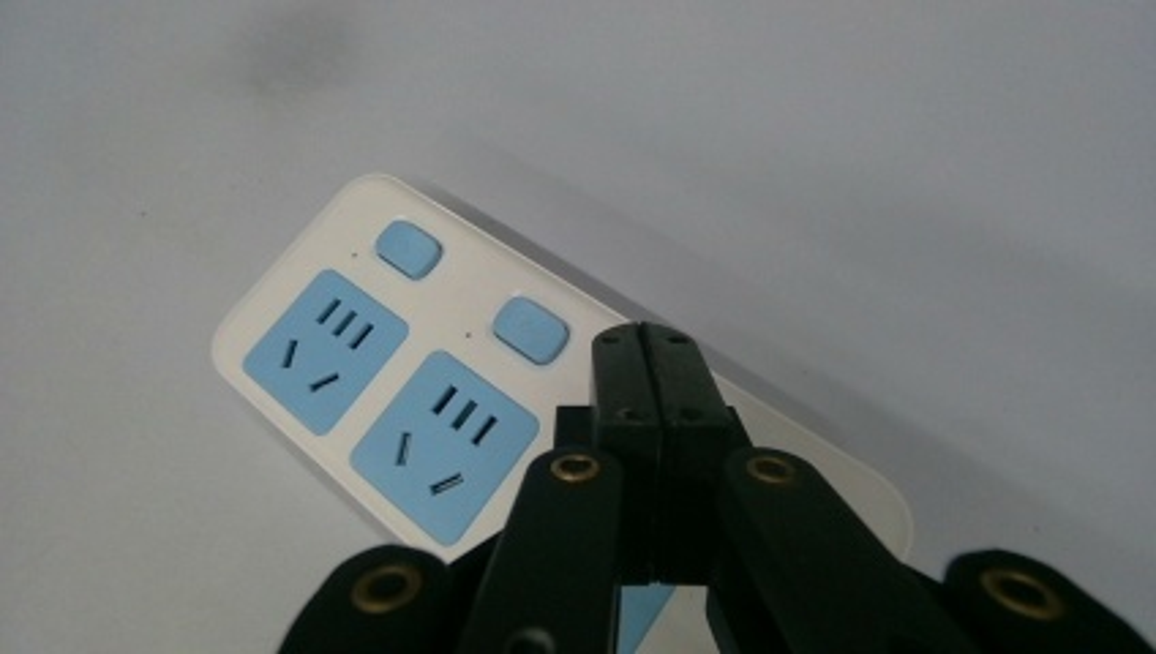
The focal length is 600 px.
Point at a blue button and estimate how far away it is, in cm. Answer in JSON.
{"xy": [530, 328], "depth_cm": 14.0}
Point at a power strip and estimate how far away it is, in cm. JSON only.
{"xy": [328, 396], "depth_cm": 14.4}
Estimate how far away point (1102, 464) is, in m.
0.14
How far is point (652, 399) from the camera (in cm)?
8.2
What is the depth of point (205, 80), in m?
0.23
